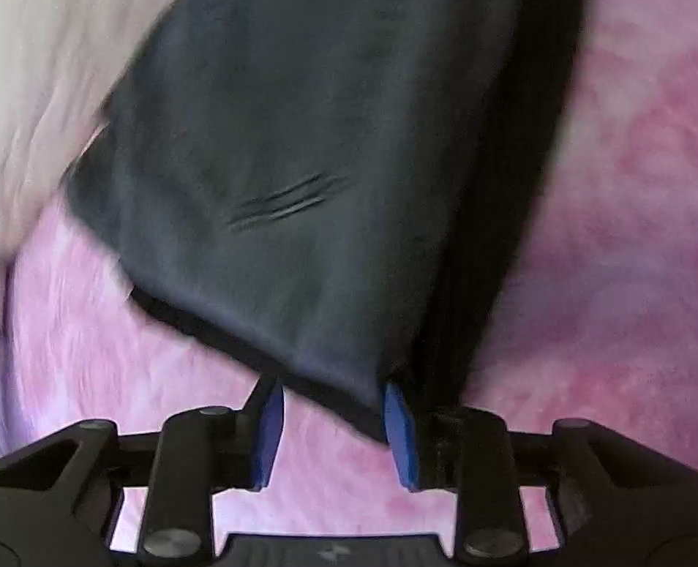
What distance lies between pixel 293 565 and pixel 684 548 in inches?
1.98

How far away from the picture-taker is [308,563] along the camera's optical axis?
0.196 feet

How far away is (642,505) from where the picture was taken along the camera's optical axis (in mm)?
65

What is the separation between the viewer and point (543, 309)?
0.173 metres

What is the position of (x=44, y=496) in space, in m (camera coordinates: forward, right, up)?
(0.066, -0.044, -0.032)

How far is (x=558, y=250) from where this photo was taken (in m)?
0.170

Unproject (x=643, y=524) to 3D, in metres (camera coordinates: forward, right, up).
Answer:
(0.060, 0.040, -0.033)

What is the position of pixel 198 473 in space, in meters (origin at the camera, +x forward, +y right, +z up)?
(0.081, -0.024, -0.030)

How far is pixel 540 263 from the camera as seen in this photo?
17.3 centimetres

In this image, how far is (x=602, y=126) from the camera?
164mm

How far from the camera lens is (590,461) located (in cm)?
8.0

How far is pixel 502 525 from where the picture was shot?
67 mm

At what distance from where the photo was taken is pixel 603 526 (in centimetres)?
6.2
